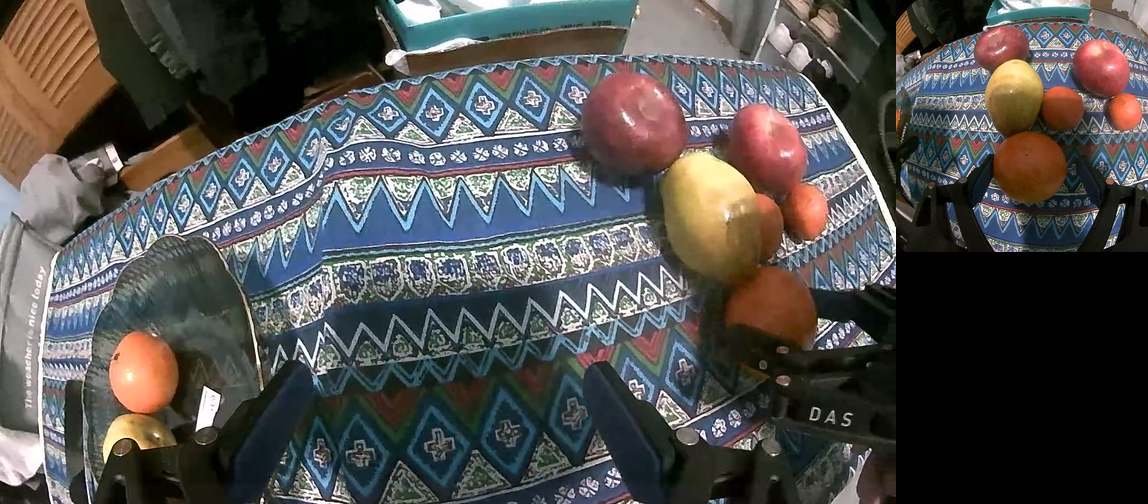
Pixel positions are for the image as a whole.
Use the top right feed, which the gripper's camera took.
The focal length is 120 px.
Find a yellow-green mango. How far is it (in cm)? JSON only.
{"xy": [1014, 96], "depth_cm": 9.5}
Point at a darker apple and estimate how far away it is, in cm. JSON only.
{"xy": [1002, 47], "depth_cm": 11.2}
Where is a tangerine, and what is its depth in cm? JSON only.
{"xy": [1125, 111], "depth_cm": 10.2}
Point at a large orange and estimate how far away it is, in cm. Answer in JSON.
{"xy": [1030, 168], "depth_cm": 8.2}
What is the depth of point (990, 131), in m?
0.148
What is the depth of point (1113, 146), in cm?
12.8
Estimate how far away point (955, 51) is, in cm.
17.8
